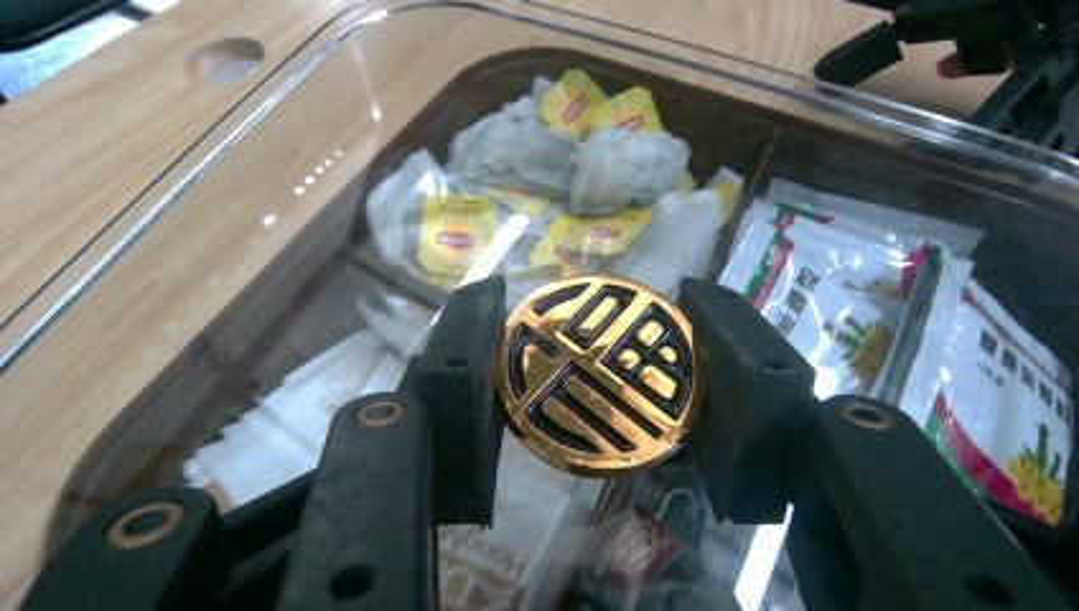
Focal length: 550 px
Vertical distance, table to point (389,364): 3 centimetres.
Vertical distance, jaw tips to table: 10 centimetres.
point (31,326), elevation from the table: 0 centimetres.
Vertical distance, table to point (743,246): 6 centimetres.
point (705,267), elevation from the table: 5 centimetres.
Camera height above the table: 20 centimetres.
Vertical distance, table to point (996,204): 6 centimetres.
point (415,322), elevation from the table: 5 centimetres.
